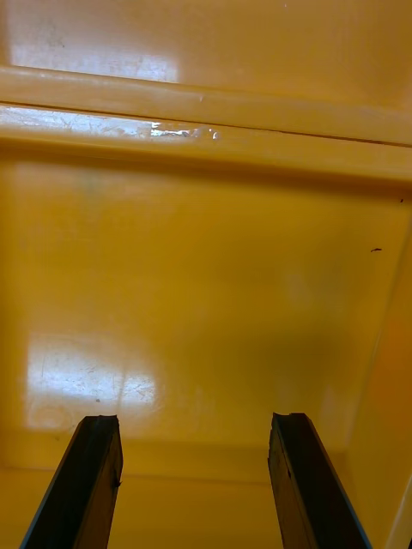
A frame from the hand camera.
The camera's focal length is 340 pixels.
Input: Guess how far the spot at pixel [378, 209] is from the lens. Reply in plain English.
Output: Along the camera's viewing axis, the spot at pixel [378, 209] is 23.1cm out.
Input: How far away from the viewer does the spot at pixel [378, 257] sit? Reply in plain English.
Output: Relative to the camera, the spot at pixel [378, 257] sits at a depth of 24.1cm.
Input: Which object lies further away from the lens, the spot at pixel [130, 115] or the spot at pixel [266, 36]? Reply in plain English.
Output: Between the spot at pixel [130, 115] and the spot at pixel [266, 36], the object deeper in the scene is the spot at pixel [266, 36].
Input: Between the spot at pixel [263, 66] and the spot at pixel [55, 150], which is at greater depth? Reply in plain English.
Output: For the spot at pixel [263, 66] versus the spot at pixel [55, 150], the deeper object is the spot at pixel [263, 66].
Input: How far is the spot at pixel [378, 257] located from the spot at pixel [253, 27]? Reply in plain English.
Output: As the crow flies, the spot at pixel [378, 257] to the spot at pixel [253, 27] is 17.2cm.
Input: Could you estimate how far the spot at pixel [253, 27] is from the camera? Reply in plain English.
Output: From the lens, the spot at pixel [253, 27] is about 20.0cm away.
